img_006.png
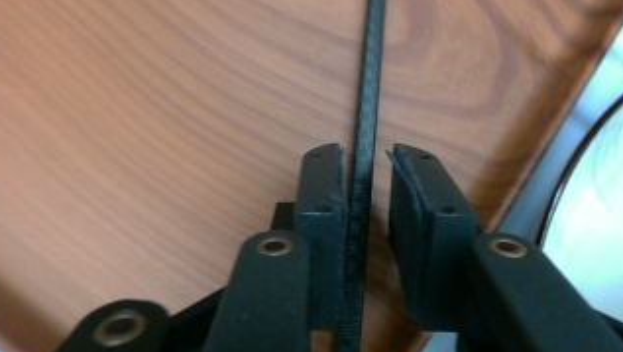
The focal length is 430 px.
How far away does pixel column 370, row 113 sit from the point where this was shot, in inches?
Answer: 4.6
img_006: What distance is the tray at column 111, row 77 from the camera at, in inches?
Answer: 4.6
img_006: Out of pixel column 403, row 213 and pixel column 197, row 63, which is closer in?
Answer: pixel column 403, row 213
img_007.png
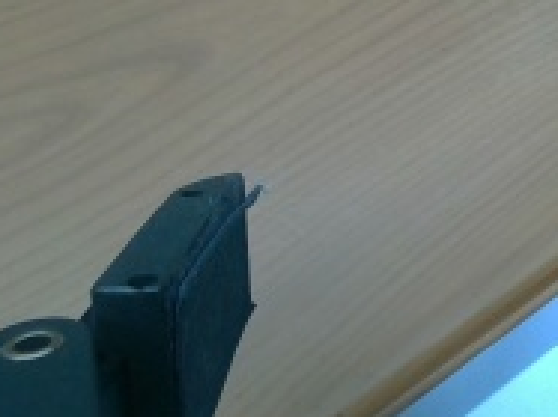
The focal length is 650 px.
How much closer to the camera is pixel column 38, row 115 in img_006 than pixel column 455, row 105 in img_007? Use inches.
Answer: 2.9
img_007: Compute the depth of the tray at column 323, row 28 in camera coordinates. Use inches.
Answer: 8.1
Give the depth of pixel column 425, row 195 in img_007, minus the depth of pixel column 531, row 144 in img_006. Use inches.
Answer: 2.2
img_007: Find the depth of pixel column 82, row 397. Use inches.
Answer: 2.5
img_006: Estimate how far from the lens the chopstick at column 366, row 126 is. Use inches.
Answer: 4.6
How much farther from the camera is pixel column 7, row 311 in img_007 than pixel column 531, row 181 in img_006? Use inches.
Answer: 1.8
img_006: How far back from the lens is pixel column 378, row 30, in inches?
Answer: 4.8
